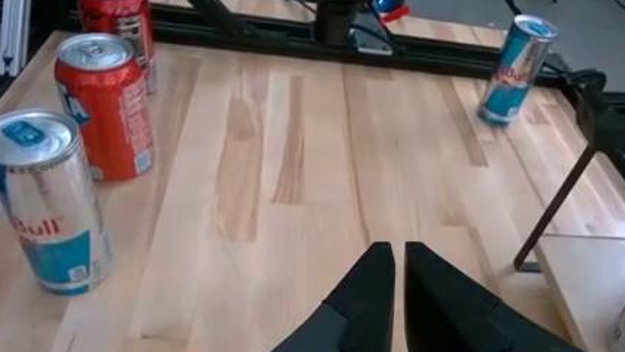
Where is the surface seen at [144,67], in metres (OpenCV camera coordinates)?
(-0.177, -0.115, 0.527)

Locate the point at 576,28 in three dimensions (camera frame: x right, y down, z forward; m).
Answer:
(1.757, -0.986, 2.997)

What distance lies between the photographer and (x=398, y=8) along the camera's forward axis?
706 mm

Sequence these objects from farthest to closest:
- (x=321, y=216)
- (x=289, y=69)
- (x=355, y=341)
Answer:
1. (x=289, y=69)
2. (x=321, y=216)
3. (x=355, y=341)

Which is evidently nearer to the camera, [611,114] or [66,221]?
[611,114]

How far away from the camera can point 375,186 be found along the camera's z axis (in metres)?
0.50

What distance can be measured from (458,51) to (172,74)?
0.42 m

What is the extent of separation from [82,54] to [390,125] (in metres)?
0.34

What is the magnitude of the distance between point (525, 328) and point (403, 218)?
40.8 cm

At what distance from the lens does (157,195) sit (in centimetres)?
45.4

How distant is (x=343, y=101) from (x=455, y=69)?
0.20 meters

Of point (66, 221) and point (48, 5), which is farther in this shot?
point (48, 5)

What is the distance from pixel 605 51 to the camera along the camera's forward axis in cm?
280.4

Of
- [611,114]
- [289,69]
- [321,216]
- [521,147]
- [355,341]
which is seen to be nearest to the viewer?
[355,341]

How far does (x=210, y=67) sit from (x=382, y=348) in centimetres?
60.1

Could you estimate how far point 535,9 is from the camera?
10.379 ft

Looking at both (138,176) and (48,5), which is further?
(48,5)

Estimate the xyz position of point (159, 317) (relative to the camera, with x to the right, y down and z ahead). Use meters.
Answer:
(-0.114, 0.106, 0.364)

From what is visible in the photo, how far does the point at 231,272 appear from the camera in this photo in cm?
40.0

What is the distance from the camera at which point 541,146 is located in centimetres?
58.8

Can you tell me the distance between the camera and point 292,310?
0.38 metres

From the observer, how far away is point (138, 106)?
1.371 feet

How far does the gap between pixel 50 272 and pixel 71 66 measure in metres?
0.15
